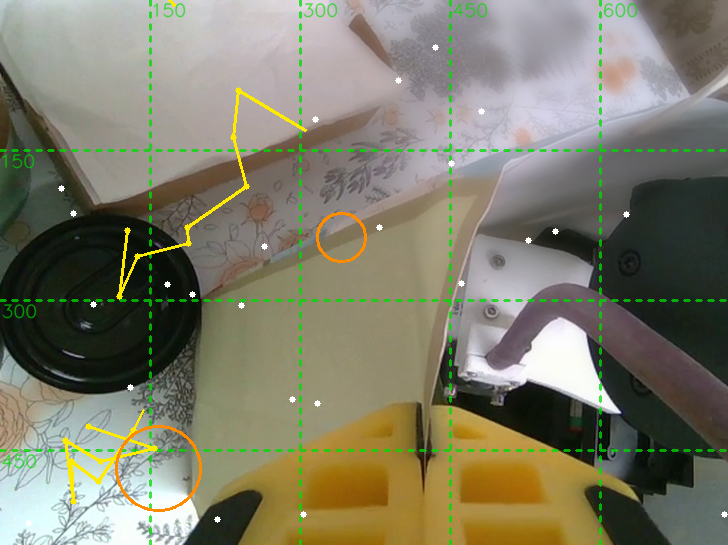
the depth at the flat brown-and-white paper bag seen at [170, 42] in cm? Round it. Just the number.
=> 30
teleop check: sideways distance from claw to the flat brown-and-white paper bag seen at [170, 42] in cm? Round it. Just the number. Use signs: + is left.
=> 15
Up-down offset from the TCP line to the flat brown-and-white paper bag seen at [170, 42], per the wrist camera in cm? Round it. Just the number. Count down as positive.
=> -5
